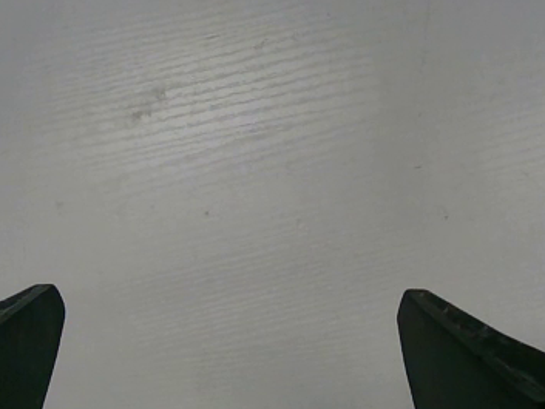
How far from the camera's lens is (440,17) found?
0.941 feet

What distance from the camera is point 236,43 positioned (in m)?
0.296

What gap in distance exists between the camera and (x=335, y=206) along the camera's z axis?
28.8cm

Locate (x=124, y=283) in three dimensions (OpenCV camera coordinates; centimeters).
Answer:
(-7.4, 3.9, 29.7)

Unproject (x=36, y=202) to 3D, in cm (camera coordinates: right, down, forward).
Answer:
(-12.0, -0.1, 30.3)

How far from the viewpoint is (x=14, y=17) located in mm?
309

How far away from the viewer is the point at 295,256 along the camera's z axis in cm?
28.9

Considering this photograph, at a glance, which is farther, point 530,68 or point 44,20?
point 44,20

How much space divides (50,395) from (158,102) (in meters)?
0.158

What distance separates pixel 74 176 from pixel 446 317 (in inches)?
9.01

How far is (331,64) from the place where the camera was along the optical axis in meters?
0.291

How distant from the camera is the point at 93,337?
0.976ft

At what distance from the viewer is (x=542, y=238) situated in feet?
0.911

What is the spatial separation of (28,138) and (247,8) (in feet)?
0.421

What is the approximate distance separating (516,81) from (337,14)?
88mm

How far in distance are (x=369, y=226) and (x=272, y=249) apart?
47 mm

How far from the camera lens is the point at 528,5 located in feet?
0.928

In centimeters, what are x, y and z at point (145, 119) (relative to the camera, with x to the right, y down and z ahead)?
(-6.3, -4.2, 29.9)

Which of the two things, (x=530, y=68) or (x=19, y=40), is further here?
(x=19, y=40)

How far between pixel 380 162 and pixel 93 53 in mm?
153
